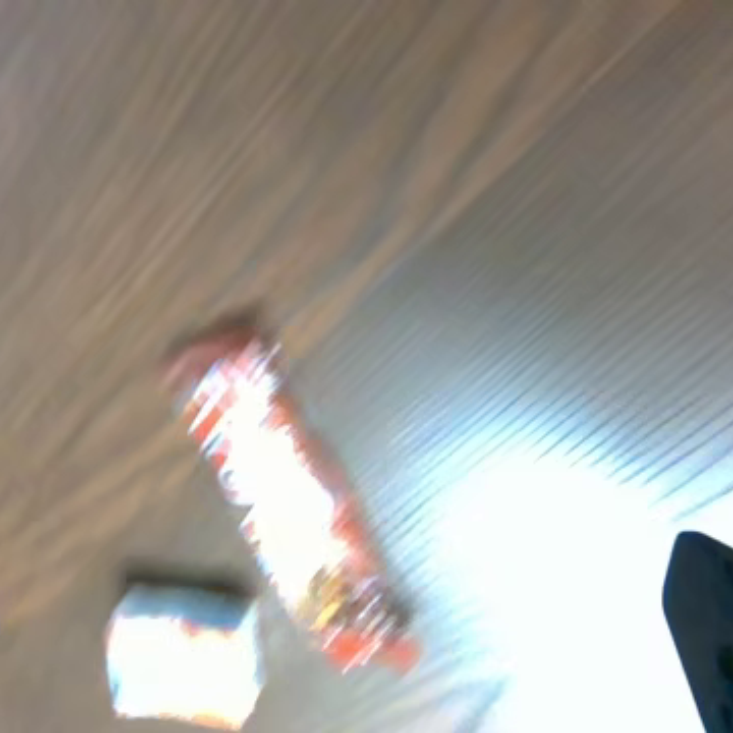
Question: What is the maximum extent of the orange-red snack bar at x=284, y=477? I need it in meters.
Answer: 0.183

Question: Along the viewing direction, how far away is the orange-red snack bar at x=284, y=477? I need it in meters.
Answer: 0.322

